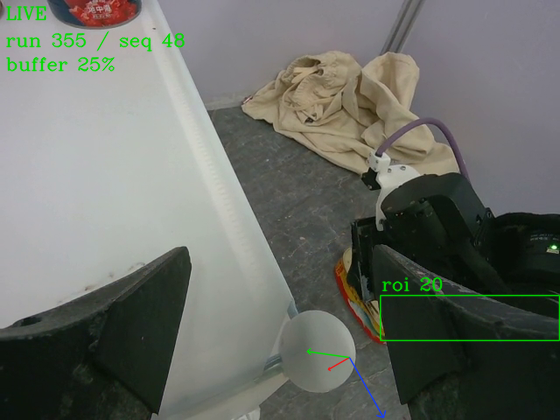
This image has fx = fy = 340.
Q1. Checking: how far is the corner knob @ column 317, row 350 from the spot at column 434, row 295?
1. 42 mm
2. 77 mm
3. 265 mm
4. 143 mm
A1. 2

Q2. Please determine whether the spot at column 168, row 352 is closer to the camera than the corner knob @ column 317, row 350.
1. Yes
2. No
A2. 1

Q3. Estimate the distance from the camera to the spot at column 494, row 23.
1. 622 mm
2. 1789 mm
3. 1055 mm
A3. 1

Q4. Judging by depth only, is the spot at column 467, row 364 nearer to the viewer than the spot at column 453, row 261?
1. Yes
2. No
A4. 1

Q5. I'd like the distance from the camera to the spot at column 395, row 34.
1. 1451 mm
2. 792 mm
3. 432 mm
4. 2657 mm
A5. 2

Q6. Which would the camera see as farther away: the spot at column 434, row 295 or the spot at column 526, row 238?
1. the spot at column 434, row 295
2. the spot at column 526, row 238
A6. 2

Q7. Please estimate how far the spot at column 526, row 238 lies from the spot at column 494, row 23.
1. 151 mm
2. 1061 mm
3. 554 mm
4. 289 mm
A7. 3

